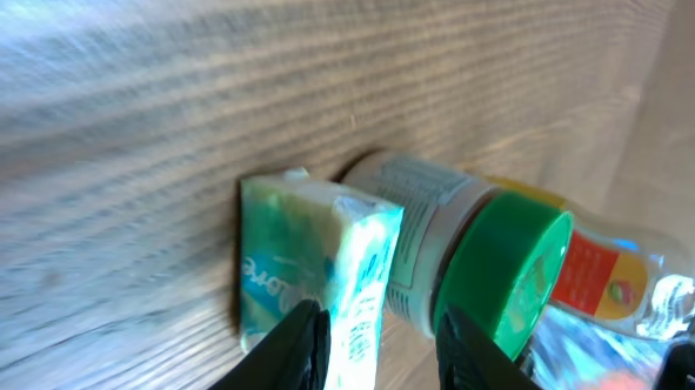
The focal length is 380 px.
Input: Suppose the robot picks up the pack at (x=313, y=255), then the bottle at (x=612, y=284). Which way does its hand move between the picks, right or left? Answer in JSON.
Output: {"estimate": "right"}
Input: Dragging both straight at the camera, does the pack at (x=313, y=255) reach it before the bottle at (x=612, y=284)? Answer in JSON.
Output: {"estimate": "yes"}
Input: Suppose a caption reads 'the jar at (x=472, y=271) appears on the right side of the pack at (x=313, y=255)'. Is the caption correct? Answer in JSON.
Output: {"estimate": "yes"}
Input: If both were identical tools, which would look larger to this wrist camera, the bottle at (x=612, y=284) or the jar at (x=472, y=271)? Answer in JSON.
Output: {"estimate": "the jar"}
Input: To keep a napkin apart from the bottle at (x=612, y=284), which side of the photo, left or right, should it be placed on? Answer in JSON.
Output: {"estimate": "left"}
